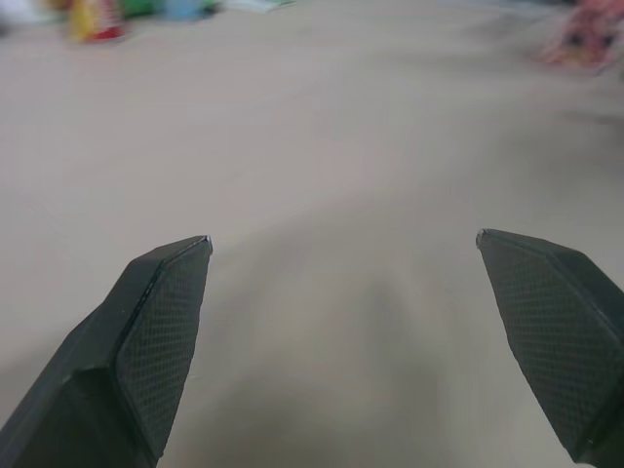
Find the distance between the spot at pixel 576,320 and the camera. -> About 2.6 inches
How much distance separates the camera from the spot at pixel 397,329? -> About 5.9 inches
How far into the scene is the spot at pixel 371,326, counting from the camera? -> About 6.0 inches
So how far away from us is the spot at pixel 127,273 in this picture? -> About 2.8 inches
